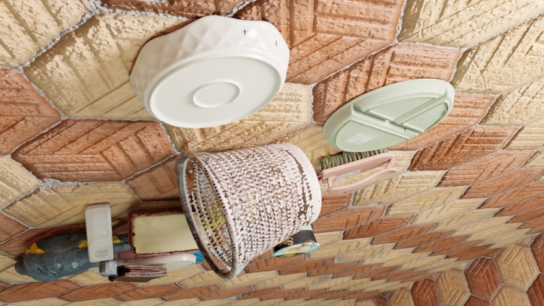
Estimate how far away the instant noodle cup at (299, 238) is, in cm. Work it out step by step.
Edge pixels: (273, 255), (313, 231)
Real size across the line of sight ≈ 11.0 cm
Size in pixels = √((313 − 273)² + (255 − 231)²) = 47 px
Focal length ≈ 570 px
Depth = focal length × real size ÷ size in pixels = 570 × 11.0 ÷ 47 = 133.4 cm
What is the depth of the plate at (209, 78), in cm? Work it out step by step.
Edge pixels: (129, 76), (286, 75)
Real size across the line of sight ≈ 19.8 cm
Size in pixels = √((286 − 129)² + (76 − 75)²) = 157 px
Depth = focal length × real size ÷ size in pixels = 570 × 19.8 ÷ 157 = 71.9 cm
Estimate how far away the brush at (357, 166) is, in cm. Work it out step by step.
Edge pixels: (319, 177), (394, 160)
Real size across the line of sight ≈ 15.1 cm
Size in pixels = √((394 − 319)² + (177 − 160)²) = 77 px
Depth = focal length × real size ÷ size in pixels = 570 × 15.1 ÷ 77 = 111.8 cm
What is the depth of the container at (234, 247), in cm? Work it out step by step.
Edge pixels: (204, 250), (265, 249)
Real size across the line of sight ≈ 14.8 cm
Size in pixels = √((265 − 204)² + (250 − 249)²) = 61 px
Depth = focal length × real size ÷ size in pixels = 570 × 14.8 ÷ 61 = 138.3 cm
